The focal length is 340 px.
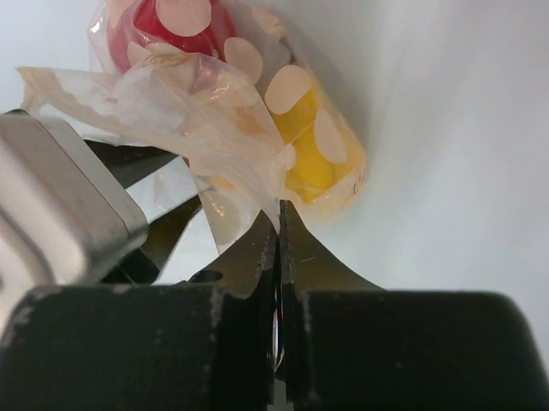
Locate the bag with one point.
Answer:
[215, 119]

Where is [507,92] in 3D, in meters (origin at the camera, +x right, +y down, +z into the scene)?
(0.149, -0.073, 0.210)

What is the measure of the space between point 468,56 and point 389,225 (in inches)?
4.84

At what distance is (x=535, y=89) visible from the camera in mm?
205

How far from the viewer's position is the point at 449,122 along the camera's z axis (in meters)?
0.224

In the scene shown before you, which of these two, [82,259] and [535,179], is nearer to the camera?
[82,259]

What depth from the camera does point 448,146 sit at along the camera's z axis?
227 mm

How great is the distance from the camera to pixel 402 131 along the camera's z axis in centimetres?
23.5

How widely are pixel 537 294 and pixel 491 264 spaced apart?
3.5 cm

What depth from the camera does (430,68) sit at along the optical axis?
8.74 inches

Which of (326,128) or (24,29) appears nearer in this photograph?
(326,128)

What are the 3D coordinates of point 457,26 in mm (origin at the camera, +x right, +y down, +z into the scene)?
(119, -117, 213)

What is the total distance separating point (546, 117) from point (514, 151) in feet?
0.084

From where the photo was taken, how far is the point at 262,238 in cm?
10.6

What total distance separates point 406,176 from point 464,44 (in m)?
0.092

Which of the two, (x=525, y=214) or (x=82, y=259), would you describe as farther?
(x=525, y=214)

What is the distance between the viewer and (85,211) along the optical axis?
8.1 cm

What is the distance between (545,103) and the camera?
205 mm
